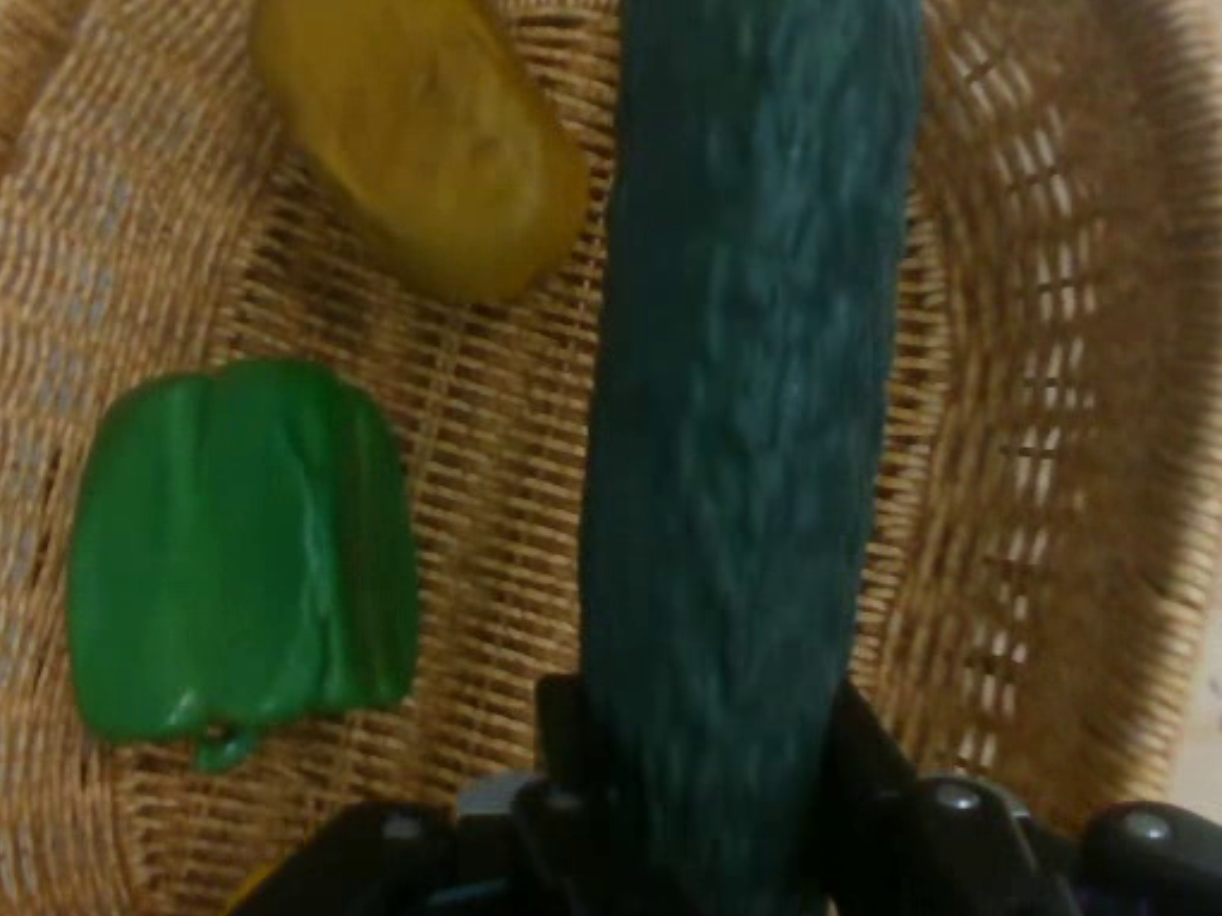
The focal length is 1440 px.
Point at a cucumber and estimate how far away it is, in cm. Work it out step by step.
Pixel: (756, 400)
Endpoints: (589, 430), (877, 451)
Span in pixels = √((877 - 589)² + (451 - 430)²) = 289 px
True span ≈ 2.9 cm
Distance = focal length × true span / span in pixels = 1440 × 2.9 / 289 = 14.4 cm
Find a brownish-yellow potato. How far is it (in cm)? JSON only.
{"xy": [414, 111], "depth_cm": 29.4}
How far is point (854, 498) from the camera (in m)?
0.148
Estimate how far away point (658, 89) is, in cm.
14.1
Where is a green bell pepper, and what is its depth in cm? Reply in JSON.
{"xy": [245, 553], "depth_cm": 28.9}
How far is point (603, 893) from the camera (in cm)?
11.5
